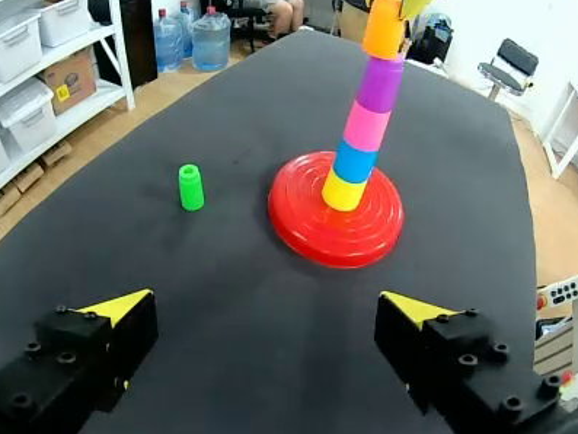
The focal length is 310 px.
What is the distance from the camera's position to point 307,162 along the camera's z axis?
404mm

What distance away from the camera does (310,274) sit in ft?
1.076

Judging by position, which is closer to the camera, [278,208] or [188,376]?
[188,376]

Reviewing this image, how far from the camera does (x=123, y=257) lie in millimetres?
303

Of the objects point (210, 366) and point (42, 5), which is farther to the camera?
point (42, 5)

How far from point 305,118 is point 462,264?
34.3cm

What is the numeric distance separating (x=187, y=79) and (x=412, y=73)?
162.6 cm

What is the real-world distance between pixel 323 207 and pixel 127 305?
0.289m

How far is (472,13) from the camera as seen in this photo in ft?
6.017

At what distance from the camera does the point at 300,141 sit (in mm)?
465

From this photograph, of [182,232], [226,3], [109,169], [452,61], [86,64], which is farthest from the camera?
[452,61]

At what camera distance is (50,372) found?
0.155ft

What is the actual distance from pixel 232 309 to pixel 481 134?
2.060 ft

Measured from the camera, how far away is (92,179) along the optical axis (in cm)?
35.8

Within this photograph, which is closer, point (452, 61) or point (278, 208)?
point (278, 208)

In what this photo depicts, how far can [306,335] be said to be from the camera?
28.5cm

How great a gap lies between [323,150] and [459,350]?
0.411m

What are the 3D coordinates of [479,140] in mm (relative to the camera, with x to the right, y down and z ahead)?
(418, -152, 559)

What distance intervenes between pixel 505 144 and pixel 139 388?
2.609 ft

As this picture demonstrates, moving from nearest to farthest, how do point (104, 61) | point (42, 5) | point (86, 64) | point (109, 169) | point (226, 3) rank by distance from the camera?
point (109, 169), point (42, 5), point (86, 64), point (104, 61), point (226, 3)

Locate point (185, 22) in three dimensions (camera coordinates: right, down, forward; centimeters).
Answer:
(-72.0, -136.9, 176.6)

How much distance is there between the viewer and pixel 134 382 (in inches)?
8.92

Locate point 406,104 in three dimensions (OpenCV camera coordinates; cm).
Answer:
(25.9, -23.6, 59.6)
